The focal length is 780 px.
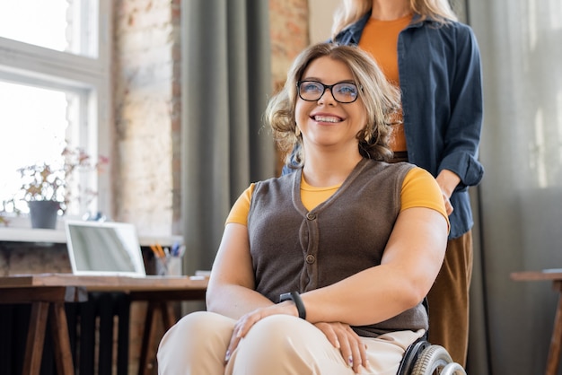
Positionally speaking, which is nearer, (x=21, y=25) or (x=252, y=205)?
(x=252, y=205)

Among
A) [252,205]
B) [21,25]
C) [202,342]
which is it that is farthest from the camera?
[21,25]

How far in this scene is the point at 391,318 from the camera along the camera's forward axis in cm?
144

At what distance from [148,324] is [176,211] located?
0.51 meters

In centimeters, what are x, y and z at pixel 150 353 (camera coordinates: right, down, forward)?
(-51, 64, 300)

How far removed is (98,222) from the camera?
2779mm

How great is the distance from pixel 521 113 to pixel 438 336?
6.26 feet

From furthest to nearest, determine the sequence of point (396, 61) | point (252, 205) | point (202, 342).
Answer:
1. point (396, 61)
2. point (252, 205)
3. point (202, 342)

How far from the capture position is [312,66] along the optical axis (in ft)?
5.35

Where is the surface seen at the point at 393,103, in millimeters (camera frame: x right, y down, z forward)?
(247, -184, 1701)

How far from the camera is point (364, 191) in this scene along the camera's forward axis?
4.99 feet

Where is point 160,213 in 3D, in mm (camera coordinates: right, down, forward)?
(-511, 112, 3281)

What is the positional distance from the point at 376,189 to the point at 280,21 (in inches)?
101

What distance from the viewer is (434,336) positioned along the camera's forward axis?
1835 mm

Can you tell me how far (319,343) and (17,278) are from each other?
3.58 feet

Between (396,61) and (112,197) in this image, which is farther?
(112,197)

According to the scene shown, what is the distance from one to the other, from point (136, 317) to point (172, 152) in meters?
0.70

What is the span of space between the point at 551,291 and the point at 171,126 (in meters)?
1.78

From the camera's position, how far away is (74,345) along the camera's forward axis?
2.80 m

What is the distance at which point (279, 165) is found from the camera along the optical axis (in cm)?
364

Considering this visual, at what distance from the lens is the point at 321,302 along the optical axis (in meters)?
1.36

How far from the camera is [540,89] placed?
3420 mm

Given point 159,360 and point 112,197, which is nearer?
point 159,360
